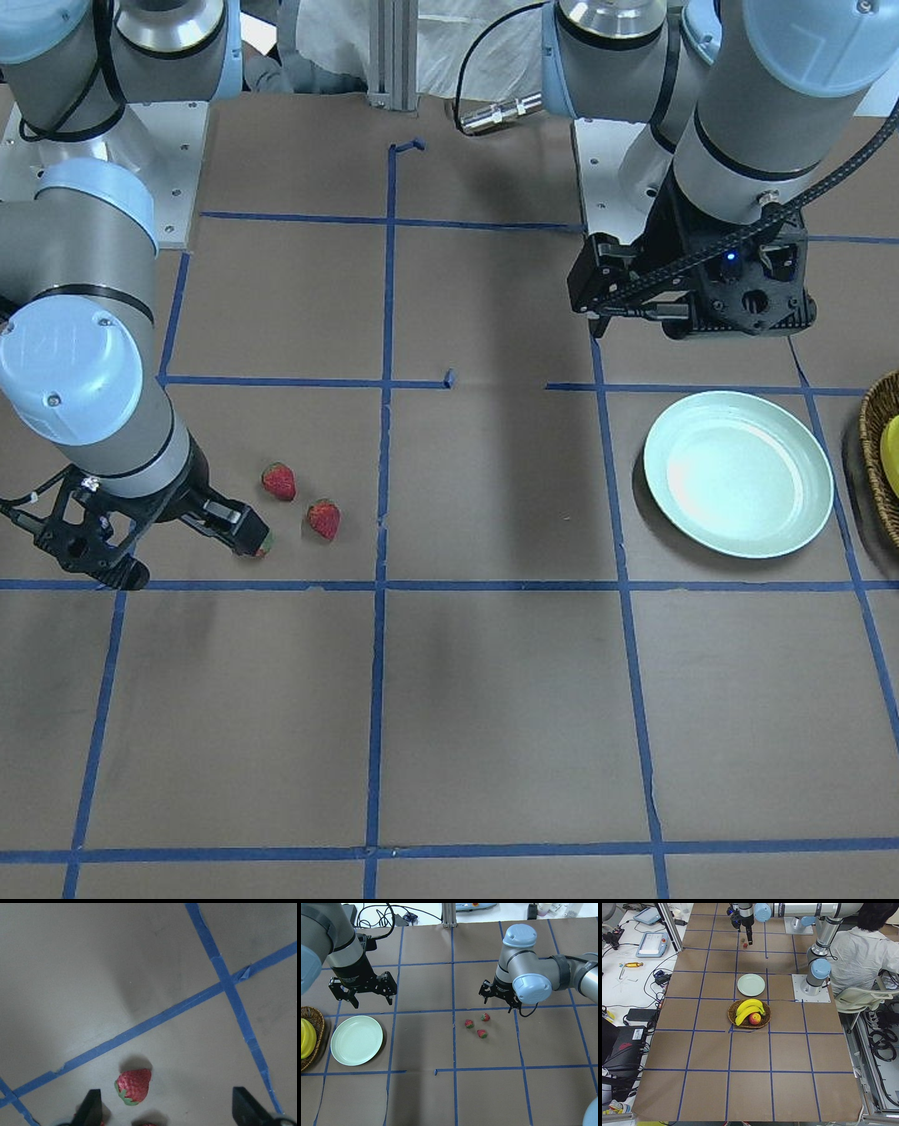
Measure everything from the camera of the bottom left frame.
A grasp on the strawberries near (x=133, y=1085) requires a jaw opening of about 30 mm.
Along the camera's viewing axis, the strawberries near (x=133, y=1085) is 192 mm out.
